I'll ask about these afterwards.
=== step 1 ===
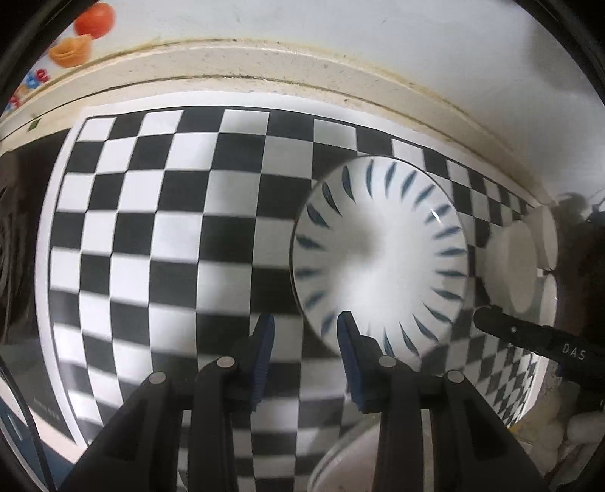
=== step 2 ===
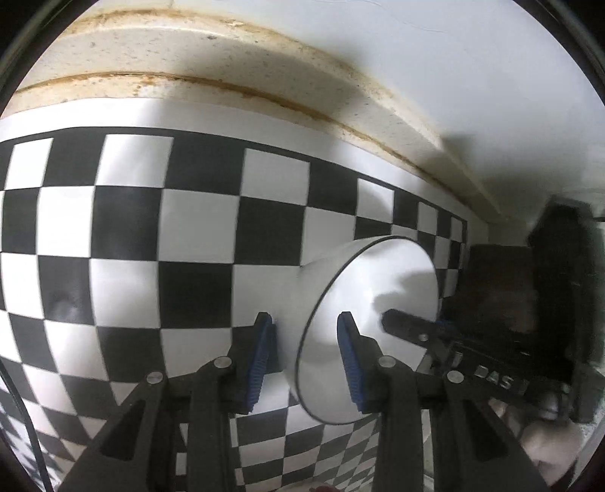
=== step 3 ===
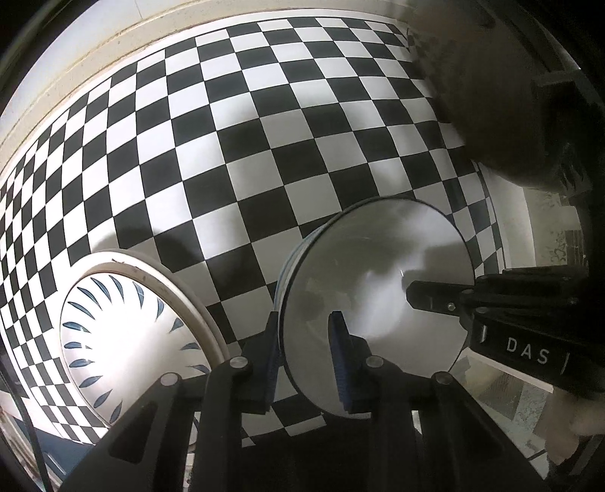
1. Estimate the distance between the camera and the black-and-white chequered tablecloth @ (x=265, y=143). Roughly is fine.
20 centimetres.
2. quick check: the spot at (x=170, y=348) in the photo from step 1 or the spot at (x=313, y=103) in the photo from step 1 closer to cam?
The spot at (x=170, y=348) in the photo from step 1.
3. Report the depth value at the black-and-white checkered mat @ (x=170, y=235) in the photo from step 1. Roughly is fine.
15 centimetres.
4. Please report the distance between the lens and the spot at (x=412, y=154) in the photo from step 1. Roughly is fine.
20 centimetres.
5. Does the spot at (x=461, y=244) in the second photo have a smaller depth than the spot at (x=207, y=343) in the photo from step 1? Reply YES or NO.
NO.
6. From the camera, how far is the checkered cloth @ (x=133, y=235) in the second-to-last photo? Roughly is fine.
10 centimetres.
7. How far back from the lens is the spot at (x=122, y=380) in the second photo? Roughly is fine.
10 centimetres.
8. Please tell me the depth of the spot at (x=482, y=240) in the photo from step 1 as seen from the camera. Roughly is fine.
22 centimetres.
